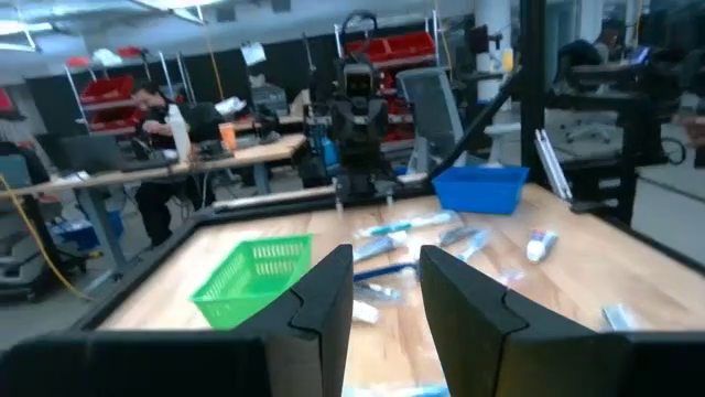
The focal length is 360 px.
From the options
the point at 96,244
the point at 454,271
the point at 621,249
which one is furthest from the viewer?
the point at 96,244

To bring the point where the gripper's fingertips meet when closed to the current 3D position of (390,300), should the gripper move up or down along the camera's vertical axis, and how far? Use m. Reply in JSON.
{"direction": "down", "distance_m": 0.099}

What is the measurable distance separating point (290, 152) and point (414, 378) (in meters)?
1.867

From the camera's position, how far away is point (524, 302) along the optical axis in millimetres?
68

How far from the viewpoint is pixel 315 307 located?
2.67 inches

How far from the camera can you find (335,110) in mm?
568

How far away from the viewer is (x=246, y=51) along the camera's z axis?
4493 mm

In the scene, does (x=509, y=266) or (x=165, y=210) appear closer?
(x=509, y=266)

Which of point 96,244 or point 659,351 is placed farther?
point 96,244

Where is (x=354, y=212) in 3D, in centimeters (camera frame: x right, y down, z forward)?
(-0.3, 2.2, 73.2)

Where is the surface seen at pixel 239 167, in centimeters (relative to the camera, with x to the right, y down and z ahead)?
(-66.7, -19.9, 205.2)

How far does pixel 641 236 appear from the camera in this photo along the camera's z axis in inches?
18.77

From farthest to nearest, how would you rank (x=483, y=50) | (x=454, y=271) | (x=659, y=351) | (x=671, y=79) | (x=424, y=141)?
(x=483, y=50) → (x=424, y=141) → (x=671, y=79) → (x=454, y=271) → (x=659, y=351)

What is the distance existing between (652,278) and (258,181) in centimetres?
233.0

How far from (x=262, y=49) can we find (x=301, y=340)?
197.20 inches

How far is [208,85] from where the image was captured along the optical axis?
179.87 inches

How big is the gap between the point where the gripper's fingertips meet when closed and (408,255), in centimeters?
42.9

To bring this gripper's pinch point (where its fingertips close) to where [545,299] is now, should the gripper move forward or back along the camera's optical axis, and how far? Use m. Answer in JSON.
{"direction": "forward", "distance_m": 0.277}

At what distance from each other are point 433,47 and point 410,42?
28.9 cm

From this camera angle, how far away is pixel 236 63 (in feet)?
14.933

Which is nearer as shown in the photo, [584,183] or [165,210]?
[584,183]

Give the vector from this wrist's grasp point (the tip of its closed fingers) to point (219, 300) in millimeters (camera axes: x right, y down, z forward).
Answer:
(-154, 86, 267)

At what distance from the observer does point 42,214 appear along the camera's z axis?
2494 mm

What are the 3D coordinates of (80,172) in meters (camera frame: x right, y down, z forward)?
(-1.764, -0.187, 2.267)

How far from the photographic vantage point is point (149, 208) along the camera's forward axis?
2692 mm

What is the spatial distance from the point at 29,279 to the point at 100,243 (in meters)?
0.454

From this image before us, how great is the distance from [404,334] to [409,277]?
0.111 metres
